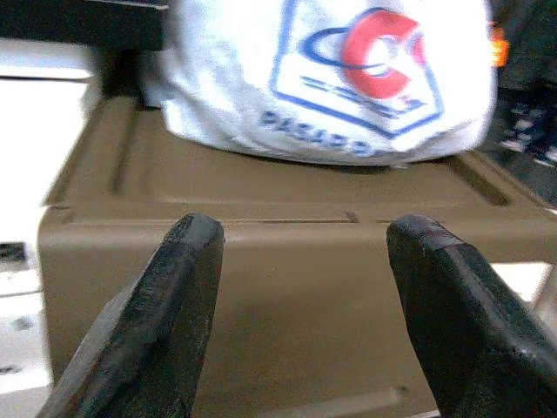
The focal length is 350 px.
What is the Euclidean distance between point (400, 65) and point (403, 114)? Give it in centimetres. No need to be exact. 4
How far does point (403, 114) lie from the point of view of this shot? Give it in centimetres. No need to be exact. 29
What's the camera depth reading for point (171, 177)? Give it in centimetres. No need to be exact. 27
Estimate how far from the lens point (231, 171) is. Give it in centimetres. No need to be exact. 29
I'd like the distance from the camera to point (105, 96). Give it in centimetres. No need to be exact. 33
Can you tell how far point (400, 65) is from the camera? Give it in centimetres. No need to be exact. 27
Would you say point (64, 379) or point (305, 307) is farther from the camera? point (305, 307)
